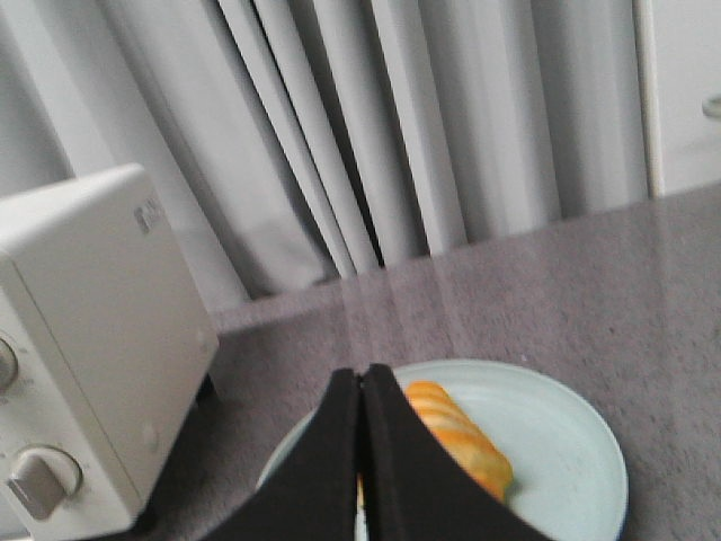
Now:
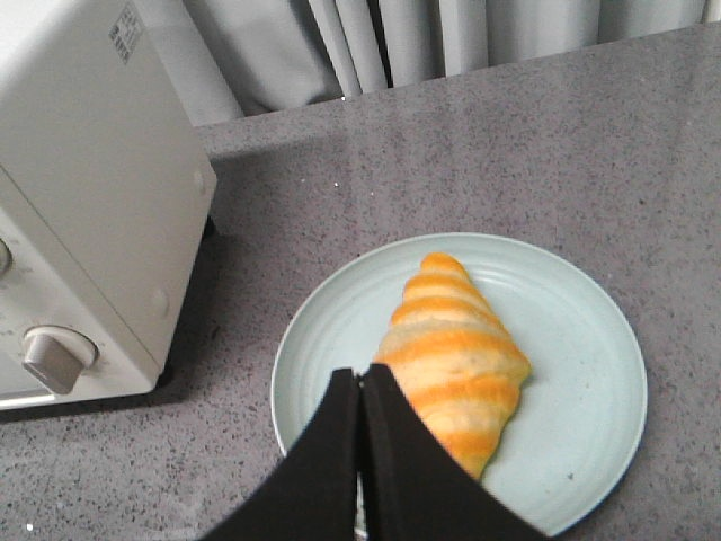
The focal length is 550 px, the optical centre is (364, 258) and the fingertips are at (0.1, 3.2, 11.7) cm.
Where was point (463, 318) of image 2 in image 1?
[439, 421]
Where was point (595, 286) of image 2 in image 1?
[574, 397]
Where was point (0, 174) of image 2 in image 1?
[22, 290]
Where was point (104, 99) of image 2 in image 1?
[121, 257]
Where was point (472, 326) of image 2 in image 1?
[447, 426]
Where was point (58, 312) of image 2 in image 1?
[51, 432]
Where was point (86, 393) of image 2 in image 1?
[64, 526]
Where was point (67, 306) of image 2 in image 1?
[60, 423]
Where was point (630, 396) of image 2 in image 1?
[614, 493]
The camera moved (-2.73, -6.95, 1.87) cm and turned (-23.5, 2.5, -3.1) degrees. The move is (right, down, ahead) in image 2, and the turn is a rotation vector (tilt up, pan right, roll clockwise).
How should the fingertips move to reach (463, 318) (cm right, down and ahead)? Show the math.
Match in image 1: (439, 421)
Lens distortion: small
Without the rotation = (439, 421) rotated by (23.5, -2.5, 3.1) degrees = (410, 193)
Disparity in y = 193 - 318 = -125 px
Pixels from centre = 193 - 258 = -65 px
Depth = (focal length × move down - pixels from centre × move ahead) / disparity = (550 × (-6.95) - (-65) × 1.87) / (-125) = (-3822.5 - (-121.55)) / (-125) = -3700.95 / (-125) = 29.6 cm
Right of the camera = (x - centre x) × depth / focal length = (463 - 364) × 29.6 / 550 = 5.3 cm
Down from the camera = (y - centre y) × depth / focal length = (318 - 258) × 29.6 / 550 = 3.2 cm
Offset = (right, down, depth) - fingertips = (5.3, 3.2, 29.6) - (0.1, 3.2, 11.7) = (5.2, 0.0, 17.9) cm
Between the fingers? no
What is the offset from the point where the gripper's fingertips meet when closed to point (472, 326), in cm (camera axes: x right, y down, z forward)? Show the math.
Match in image 1: (447, 426)
Lens distortion: small
Without the rotation = (447, 426) rotated by (23.5, -2.5, 3.1) degrees = (417, 198)
Disparity in y = 198 - 326 = -128 px
Pixels from centre = 198 - 258 = -60 px
Depth = (focal length × move down - pixels from centre × move ahead) / disparity = (550 × (-6.95) - (-60) × 1.87) / (-128) = (-3822.5 - (-112.2)) / (-128) = -3710.3 / (-128) = 29.0 cm
Right of the camera = (x - centre x) × depth / focal length = (472 - 364) × 29.0 / 550 = 5.7 cm
Down from the camera = (y - centre y) × depth / focal length = (326 - 258) × 29.0 / 550 = 3.6 cm
Offset = (right, down, depth) - fingertips = (5.7, 3.6, 29.0) - (0.1, 3.2, 11.7) = (5.6, 0.4, 17.3) cm
Between the fingers? no
